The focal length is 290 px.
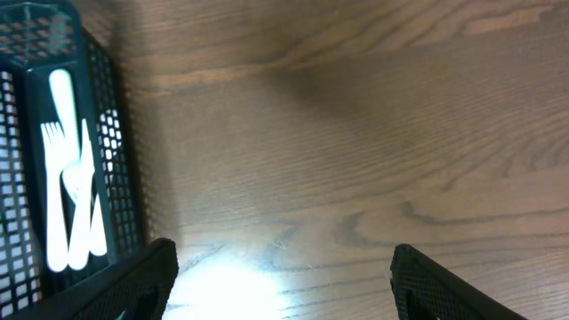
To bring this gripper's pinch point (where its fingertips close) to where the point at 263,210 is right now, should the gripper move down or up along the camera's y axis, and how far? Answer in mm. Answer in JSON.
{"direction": "down", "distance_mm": 23}

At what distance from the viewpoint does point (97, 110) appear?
265 mm

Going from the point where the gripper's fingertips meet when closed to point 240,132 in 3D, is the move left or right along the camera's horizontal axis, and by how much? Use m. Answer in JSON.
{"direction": "left", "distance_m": 0.047}

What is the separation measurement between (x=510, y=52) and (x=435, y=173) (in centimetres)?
18.0

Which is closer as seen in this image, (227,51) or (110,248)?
(110,248)

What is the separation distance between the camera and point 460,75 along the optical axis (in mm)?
347

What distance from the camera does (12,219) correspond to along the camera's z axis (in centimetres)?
28.0

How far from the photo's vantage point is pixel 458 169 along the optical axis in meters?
0.338

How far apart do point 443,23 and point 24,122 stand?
49.8 centimetres

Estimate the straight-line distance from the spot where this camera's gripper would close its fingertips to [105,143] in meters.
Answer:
0.244

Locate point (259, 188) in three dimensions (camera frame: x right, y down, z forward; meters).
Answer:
(-0.026, 0.033, 0.329)

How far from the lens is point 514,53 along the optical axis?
0.351m

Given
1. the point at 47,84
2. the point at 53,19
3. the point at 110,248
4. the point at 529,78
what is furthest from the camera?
the point at 529,78

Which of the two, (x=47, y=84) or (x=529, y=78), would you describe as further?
(x=529, y=78)

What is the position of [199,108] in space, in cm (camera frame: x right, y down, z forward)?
(-9.5, -5.9, 33.4)

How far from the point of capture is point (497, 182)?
1.109 feet

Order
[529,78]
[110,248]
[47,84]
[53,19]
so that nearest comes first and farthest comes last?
[110,248] → [53,19] → [47,84] → [529,78]

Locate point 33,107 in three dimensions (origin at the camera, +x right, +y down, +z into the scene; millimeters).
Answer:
(-278, -58, 319)

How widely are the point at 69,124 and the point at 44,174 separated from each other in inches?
2.42

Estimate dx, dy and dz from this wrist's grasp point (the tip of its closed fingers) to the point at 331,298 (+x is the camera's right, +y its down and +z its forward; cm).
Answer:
(5.6, 12.2, 22.8)

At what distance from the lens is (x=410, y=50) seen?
0.347 meters

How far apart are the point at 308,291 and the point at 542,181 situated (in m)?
0.306

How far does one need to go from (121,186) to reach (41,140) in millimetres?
118

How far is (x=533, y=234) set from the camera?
33.5 cm

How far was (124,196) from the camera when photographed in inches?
11.39

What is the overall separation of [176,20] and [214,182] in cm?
19.9
